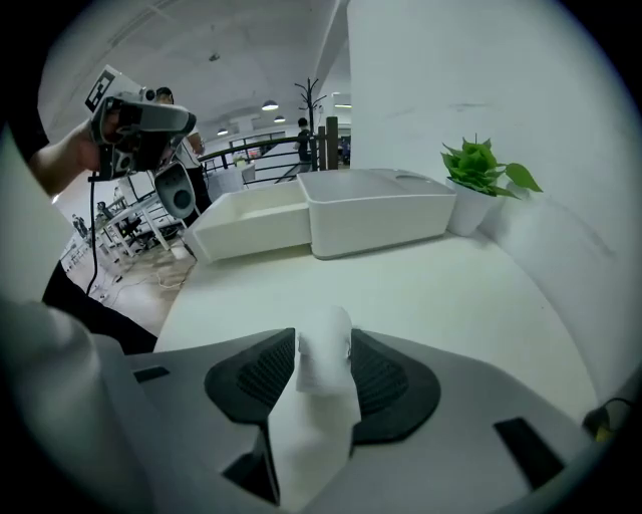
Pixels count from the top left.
> The spot at pixel x=351, y=297 — depth? A rough figure will do.
approx. 171 millimetres
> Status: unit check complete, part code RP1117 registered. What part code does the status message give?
RP1117
> Depth comparison between the spot at pixel x=341, y=114 and the spot at pixel x=393, y=167: which is farther?
the spot at pixel x=341, y=114
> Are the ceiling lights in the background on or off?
On
> closest to cam between the spot at pixel x=280, y=195 and the spot @ x=252, y=223?
the spot @ x=252, y=223
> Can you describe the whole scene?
A gripper with dark pads faces a white tabletop that holds two white containers and a small potted plant beside a pale wall. On the left, a hand holds up a device with a marker panel attached. Behind it is a large room with tables, railings, ceiling lights and other people.
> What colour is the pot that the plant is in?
White
> State how much farther from the camera the spot at pixel x=369, y=144 is than the spot at pixel x=304, y=233. A rough figure will do.
approx. 561 millimetres
